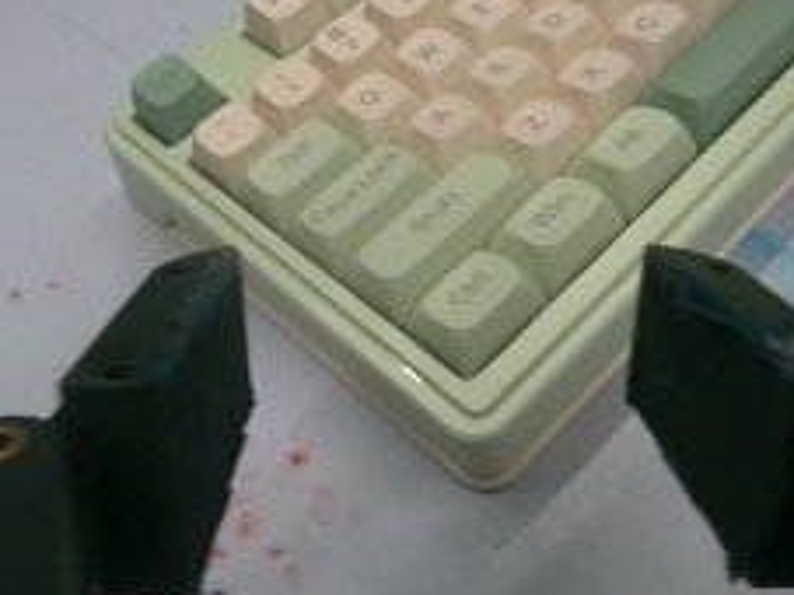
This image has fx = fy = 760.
Input: Is the ctrl key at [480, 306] narrow enough to go between the gripper's fingers at their full opening of 45 millimetres? (Y/N)
Output: Y
Input: Moving the keyboard at [477, 110] toward the green space bar: is that a move to the left or to the right in this view?
Output: right
Input: which direction does the green space bar need to be dragged to reach the ctrl key, right or left?
Output: left
Input: If the keyboard at [477, 110] were slid to the ctrl key, which way would it move in the image, down or up?
Output: down
Input: Hey, in this wrist-cam shot, is the green space bar down or up from the ctrl key?
Output: up
